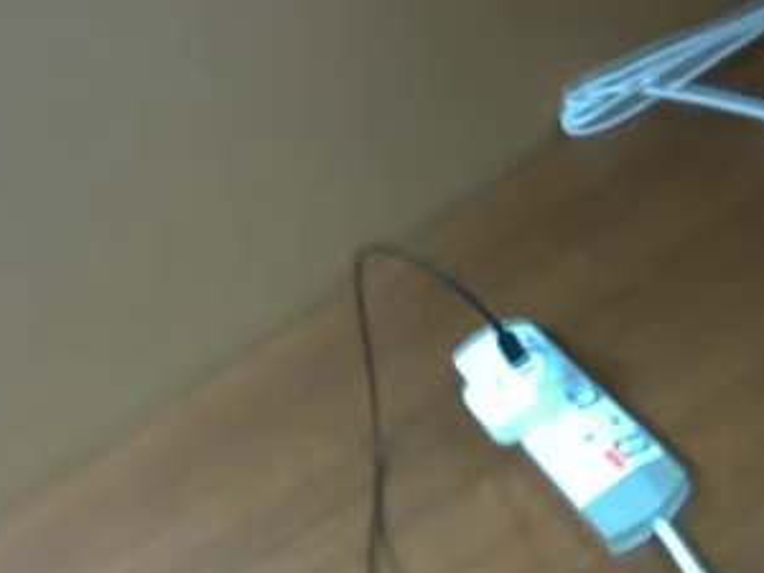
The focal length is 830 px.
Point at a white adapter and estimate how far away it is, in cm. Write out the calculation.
Location: (543, 408)
Edges: (537, 462), (602, 394)
Size in the image = sqrt((602 - 537)^2 + (462 - 394)^2) = 94 px
True size ≈ 6.6 cm
Depth = focal length * true size / size in the image = 830 * 6.6 / 94 = 58.3 cm
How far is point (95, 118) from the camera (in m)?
0.61
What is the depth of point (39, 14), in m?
0.56
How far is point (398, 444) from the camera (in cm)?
64.3
